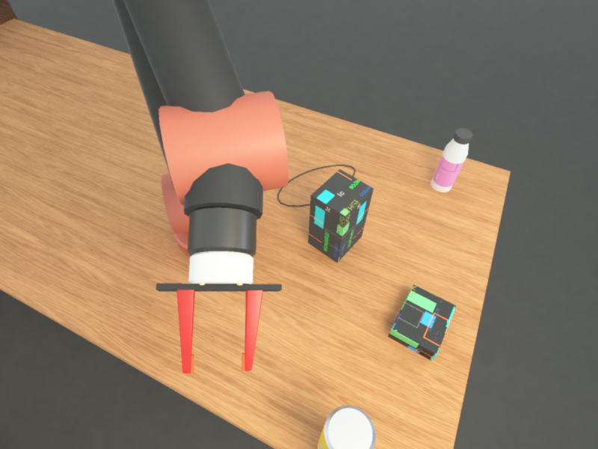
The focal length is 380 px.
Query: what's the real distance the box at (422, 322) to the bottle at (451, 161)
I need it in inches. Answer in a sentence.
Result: I'd say 12.5 inches.
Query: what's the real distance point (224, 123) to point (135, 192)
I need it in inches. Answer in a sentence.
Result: I'd say 19.4 inches.
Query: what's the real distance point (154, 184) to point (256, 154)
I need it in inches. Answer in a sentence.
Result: I'd say 19.6 inches.
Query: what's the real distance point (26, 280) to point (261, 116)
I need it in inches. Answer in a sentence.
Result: I'd say 21.6 inches.
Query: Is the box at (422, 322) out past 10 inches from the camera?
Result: yes
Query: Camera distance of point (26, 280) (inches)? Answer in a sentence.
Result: I'd say 25.0 inches.
